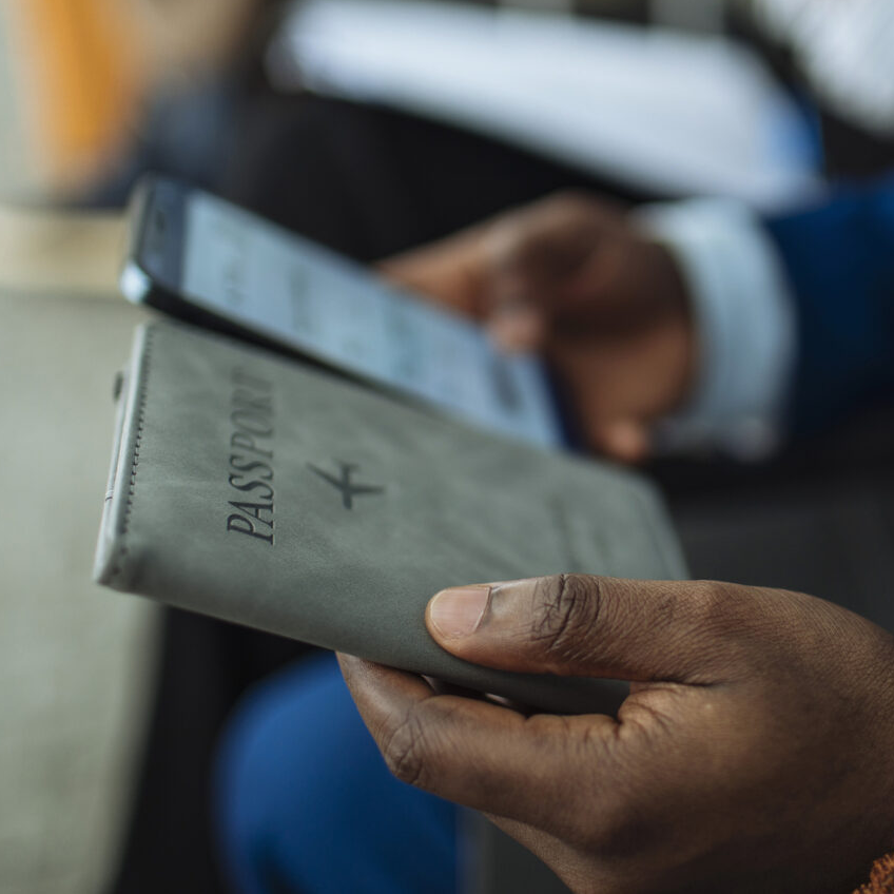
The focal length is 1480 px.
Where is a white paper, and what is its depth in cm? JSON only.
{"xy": [565, 91], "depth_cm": 68.4}
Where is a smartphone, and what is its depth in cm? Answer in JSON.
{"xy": [325, 312], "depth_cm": 39.0}
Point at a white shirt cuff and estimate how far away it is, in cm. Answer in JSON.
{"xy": [730, 326], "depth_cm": 49.1}
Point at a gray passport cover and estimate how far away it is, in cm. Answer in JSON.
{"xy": [348, 510], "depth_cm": 30.2}
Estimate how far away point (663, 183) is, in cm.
66.7
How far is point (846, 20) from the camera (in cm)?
72.0
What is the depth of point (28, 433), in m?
0.848
